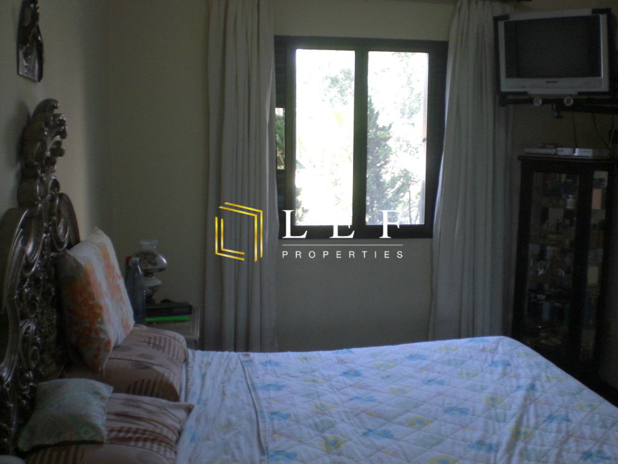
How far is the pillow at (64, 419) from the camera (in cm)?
179.6
